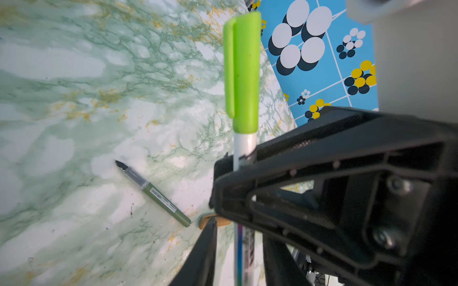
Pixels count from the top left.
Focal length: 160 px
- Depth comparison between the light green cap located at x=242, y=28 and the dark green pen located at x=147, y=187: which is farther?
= dark green pen
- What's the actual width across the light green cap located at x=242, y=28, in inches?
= 0.5
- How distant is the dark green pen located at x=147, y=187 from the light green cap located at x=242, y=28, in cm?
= 20.6
